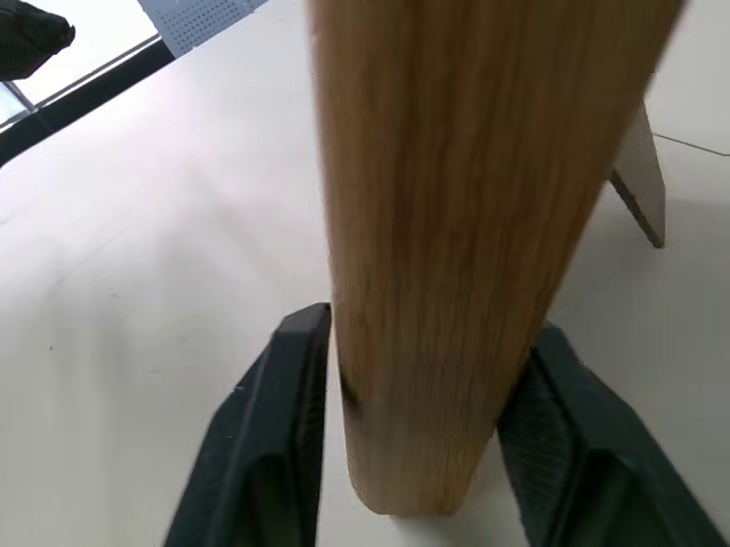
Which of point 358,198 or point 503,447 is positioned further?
point 503,447

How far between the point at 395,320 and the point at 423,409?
0.073ft

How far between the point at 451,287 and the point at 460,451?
0.151ft

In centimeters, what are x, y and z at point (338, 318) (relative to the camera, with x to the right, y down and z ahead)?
(-0.3, 0.7, 6.9)

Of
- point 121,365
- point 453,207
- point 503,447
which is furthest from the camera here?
point 121,365

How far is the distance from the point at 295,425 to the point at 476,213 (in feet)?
0.118

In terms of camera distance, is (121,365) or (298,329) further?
(121,365)

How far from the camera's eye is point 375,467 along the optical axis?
9.8 centimetres

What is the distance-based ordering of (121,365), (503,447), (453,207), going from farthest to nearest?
(121,365) > (503,447) > (453,207)

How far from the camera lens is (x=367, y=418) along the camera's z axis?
8.2 cm

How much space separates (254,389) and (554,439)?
0.043 m

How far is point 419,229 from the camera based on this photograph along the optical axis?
5.3cm

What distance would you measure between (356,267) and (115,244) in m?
0.297

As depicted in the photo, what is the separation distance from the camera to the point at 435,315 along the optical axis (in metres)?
0.060

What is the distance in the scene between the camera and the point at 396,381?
0.070 metres

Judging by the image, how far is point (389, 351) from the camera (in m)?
0.066

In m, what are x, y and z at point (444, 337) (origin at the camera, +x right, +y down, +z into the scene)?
(0.012, 0.009, 0.062)

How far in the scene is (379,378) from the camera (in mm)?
71

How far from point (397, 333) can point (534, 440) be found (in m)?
0.027

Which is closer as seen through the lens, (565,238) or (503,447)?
(565,238)

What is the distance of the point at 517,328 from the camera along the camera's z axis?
6.1 cm

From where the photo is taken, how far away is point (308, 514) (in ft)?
0.221

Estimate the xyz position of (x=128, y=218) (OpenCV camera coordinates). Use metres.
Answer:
(-0.168, -0.040, 0.325)
